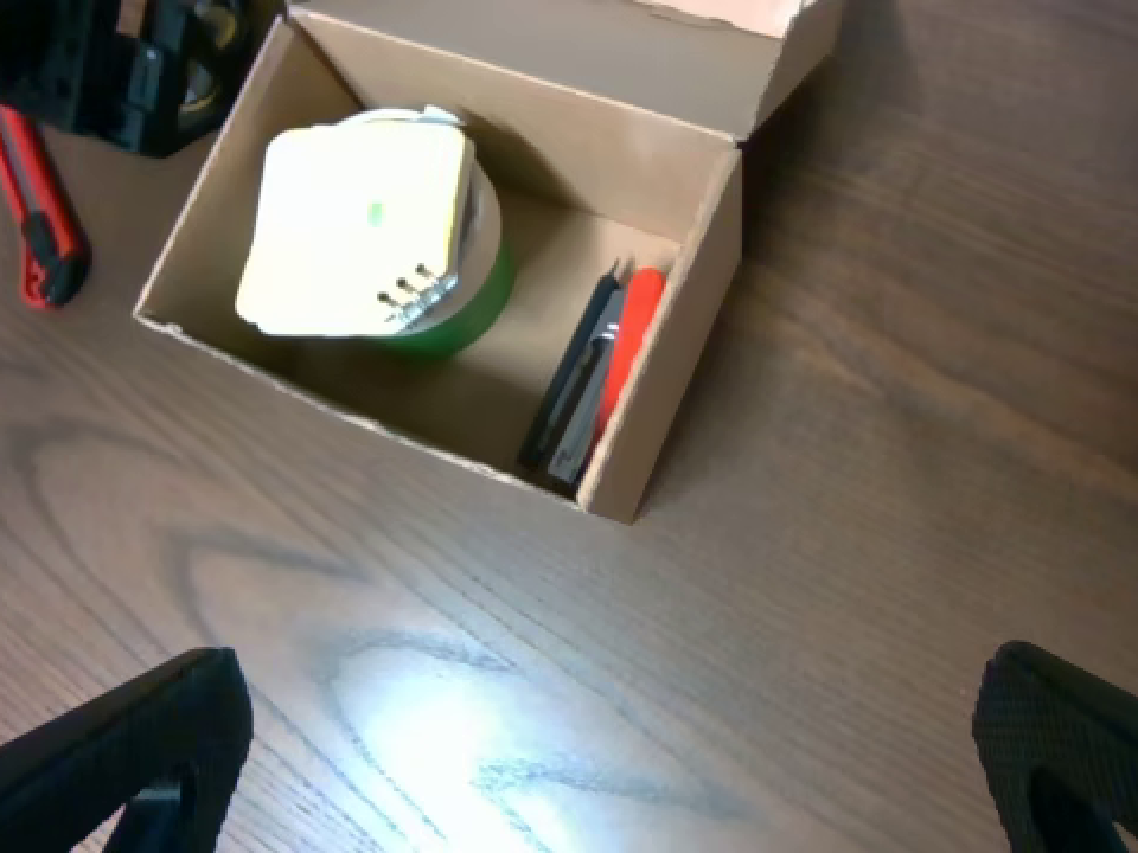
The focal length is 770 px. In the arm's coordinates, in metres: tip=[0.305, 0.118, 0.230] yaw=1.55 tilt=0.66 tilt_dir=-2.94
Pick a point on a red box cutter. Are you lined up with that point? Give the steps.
Red box cutter: pixel (58, 261)
Where the gripper would land if it went straight down: (704, 625)
Error right in the picture ≈ -0.336 m
Error up in the picture ≈ 0.183 m
Picture right, in the arm's axes = (cos(yaw), sin(yaw)) = (cos(1.55), sin(1.55)) = (0.021, 1.000)
Picture up, in the arm's axes = (-sin(yaw), cos(yaw)) = (-1.000, 0.021)
Move = error right * picture right + error up * picture up = -0.336 * (0.021, 1.000) + 0.183 * (-1.000, 0.021) = (-0.190, -0.332) m
Target = tip + move = (0.305, 0.118) + (-0.190, -0.332) = (0.115, -0.214) m
Distance to move = sqrt((-0.190)^2 + (-0.332)^2) = 0.383 m
Lined up (within 0.02 m)? 0.383 >= 0.02, so no
